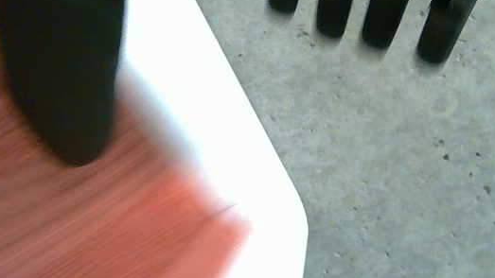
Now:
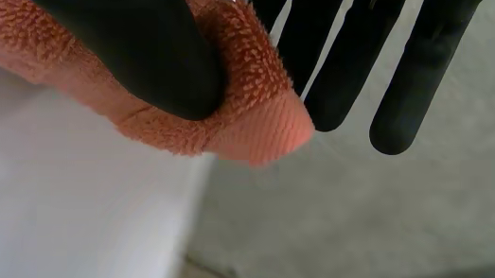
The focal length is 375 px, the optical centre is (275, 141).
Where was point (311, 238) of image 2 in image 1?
out of view
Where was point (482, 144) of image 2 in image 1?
out of view
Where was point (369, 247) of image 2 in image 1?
out of view
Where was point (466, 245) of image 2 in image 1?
out of view
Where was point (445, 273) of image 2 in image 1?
out of view
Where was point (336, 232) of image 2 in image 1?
out of view
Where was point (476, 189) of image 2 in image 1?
out of view
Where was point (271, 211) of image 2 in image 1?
out of view
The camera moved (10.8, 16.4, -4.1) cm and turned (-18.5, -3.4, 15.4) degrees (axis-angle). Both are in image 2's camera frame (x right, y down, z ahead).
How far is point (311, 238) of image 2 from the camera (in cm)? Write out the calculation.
Same point in image 1: out of view, so can't triangulate
Depth ≈ 101.7 cm
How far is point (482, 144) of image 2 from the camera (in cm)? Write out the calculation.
Same point in image 1: out of view, so can't triangulate
Depth ≈ 76.8 cm
